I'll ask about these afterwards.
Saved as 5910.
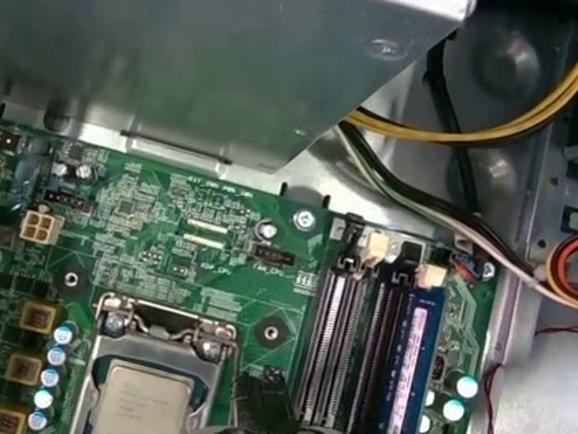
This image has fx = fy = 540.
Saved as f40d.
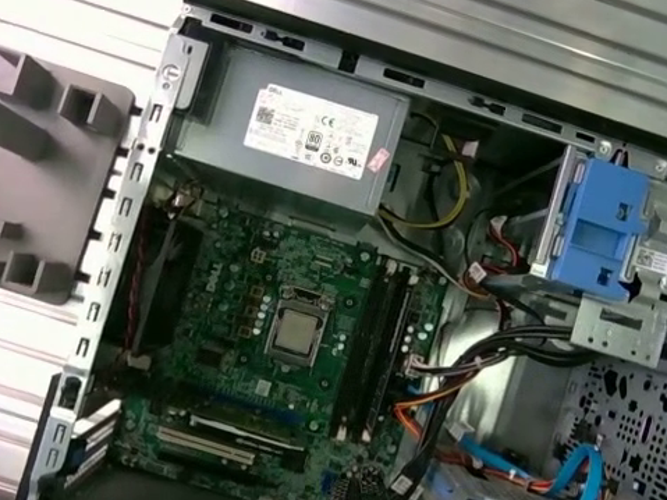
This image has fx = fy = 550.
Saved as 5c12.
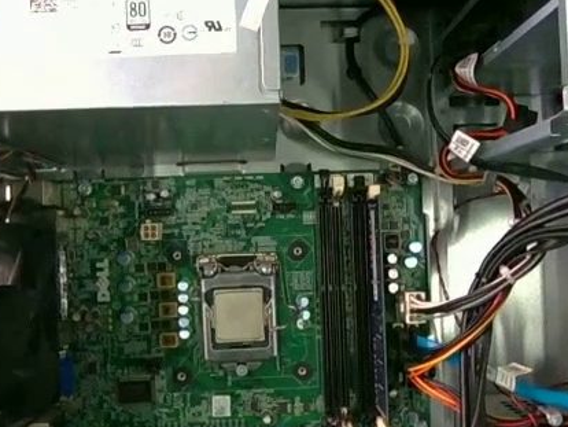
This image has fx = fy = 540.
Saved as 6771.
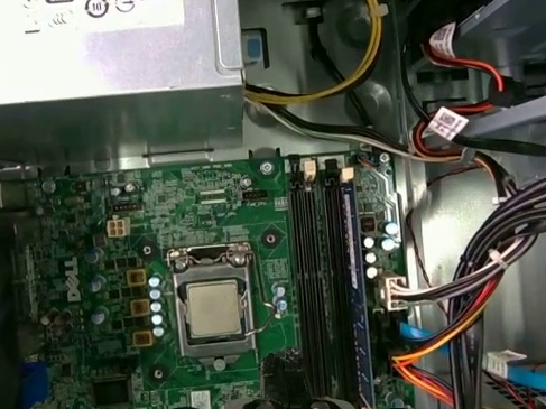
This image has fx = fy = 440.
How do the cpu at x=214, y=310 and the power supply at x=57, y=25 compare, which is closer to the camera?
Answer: The power supply
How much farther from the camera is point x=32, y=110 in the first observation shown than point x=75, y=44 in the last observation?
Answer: 6.9 cm
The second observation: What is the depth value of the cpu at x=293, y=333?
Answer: Approximately 47.6 cm
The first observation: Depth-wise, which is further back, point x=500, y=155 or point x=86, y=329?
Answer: Point x=500, y=155
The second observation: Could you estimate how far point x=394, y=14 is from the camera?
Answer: Approximately 52.6 cm
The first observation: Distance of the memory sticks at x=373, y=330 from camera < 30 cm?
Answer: Yes
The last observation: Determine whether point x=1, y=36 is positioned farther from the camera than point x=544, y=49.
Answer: No
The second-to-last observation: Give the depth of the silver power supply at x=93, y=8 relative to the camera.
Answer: Approximately 19.9 cm
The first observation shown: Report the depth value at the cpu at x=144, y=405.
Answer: Approximately 18.6 cm
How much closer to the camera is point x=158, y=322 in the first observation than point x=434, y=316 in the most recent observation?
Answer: 9.8 cm
